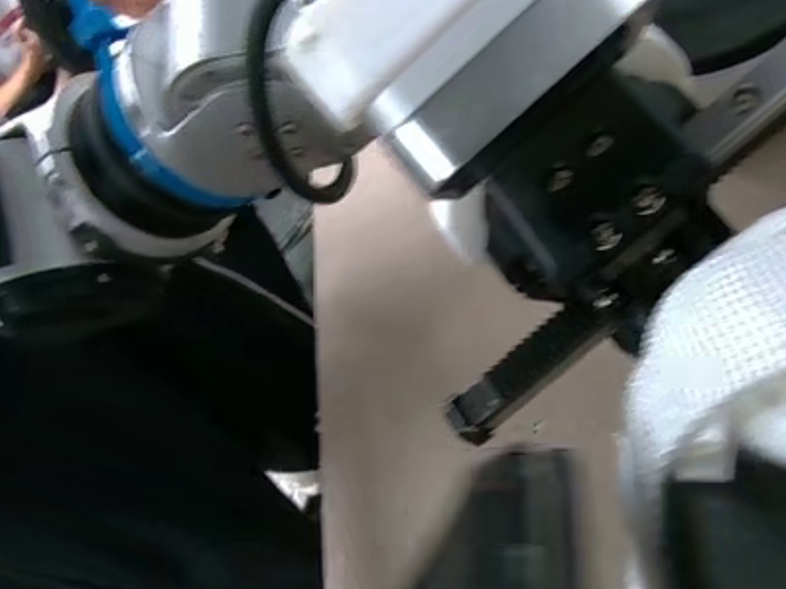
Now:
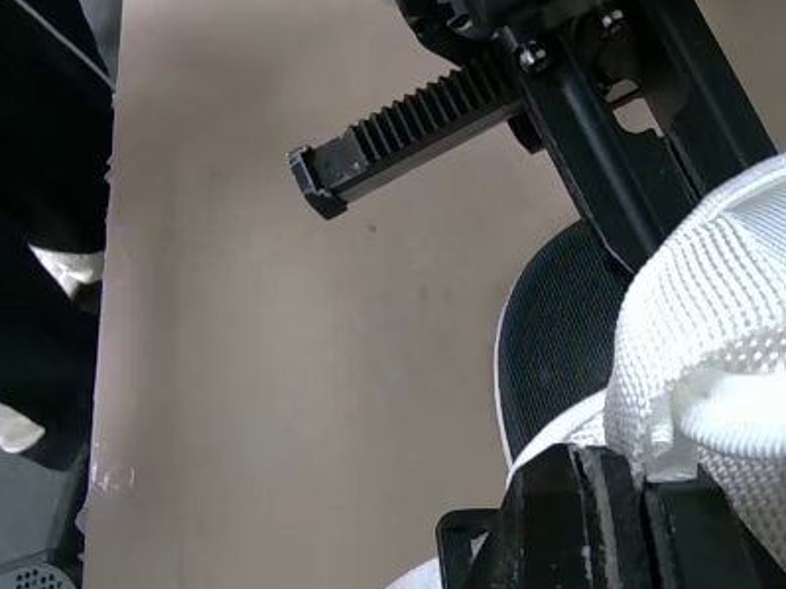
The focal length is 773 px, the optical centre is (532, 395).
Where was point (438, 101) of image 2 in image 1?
[547, 339]
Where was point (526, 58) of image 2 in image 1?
[603, 302]
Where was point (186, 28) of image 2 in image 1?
[362, 296]
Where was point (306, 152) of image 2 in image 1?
[455, 399]
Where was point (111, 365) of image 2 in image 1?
[335, 584]
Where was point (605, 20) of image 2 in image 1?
[658, 259]
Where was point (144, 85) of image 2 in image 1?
[337, 348]
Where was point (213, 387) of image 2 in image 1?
out of view
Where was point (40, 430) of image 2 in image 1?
out of view
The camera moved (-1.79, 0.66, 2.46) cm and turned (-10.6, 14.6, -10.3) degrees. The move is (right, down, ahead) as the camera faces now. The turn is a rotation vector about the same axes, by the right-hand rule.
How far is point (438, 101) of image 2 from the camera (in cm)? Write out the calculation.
Match in image 1: (547, 339)
Lens distortion: small
Without the rotation = (547, 339) rotated by (10.6, -14.6, 10.3) degrees = (368, 173)
Disparity in y = 173 - 101 = 72 px
Pixels from centre = 173 - 395 = -222 px
Depth = (focal length · move down - pixels from centre · move ahead) / disparity = (773 · 0.66 - (-222) · 2.46) / 72 = (510.18 - (-546.12)) / 72 = 1056.3 / 72 = 14.7 cm
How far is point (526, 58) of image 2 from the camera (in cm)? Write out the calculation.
Match in image 1: (603, 302)
Lens distortion: small
Without the rotation = (603, 302) rotated by (10.6, -14.6, 10.3) degrees = (434, 148)
Disparity in x = 434 - 526 = -92 px
Pixels from centre = 434 - 532 = -98 px
Depth = (focal length · move right - pixels from centre · move ahead) / disparity = (773 · (-1.79) - (-98) · 2.46) / (-92) = (-1383.67 - (-241.08)) / (-92) = -1142.59 / (-92) = 12.4 cm
